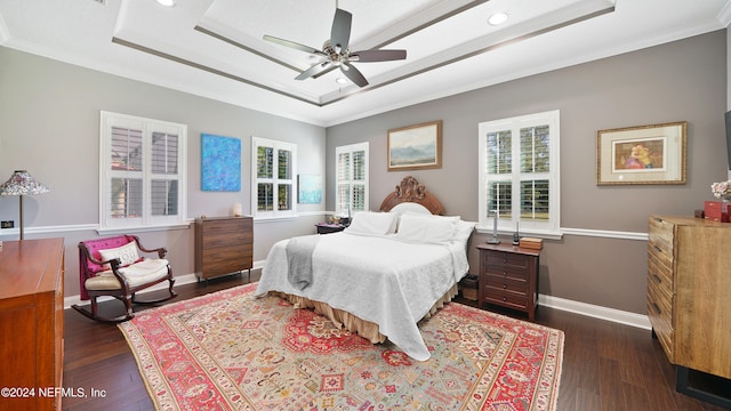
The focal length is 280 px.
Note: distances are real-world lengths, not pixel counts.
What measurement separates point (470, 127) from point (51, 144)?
527cm

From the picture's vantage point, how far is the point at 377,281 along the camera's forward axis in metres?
2.55

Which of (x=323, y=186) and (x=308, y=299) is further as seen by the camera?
(x=323, y=186)

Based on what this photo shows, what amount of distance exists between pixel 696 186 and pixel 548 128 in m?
1.43

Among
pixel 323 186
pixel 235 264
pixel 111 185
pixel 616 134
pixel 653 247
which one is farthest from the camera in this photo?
pixel 323 186

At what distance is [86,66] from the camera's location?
11.3ft

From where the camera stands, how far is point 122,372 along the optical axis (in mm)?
2160

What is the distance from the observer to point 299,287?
320cm

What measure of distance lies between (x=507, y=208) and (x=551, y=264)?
850mm

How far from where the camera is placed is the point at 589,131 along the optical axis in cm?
322

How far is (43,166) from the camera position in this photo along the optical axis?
3.22 meters

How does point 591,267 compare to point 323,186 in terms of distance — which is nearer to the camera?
point 591,267

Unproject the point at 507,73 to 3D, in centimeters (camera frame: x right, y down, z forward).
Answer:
(188, -174, 372)

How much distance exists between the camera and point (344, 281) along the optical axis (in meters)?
2.81

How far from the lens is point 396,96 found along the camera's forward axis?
465 cm

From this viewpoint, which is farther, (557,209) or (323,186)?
(323,186)

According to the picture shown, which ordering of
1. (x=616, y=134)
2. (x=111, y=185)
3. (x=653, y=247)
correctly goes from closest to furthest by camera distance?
(x=653, y=247)
(x=616, y=134)
(x=111, y=185)

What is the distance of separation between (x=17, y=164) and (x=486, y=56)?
5379mm

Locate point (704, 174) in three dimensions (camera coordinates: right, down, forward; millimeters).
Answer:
(3214, -298, 2668)

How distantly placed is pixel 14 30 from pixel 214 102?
2.05 meters

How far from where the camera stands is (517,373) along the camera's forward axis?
2.15m

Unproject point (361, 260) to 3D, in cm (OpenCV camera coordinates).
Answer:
(-4, 55, 278)

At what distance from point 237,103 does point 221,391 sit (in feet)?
14.2
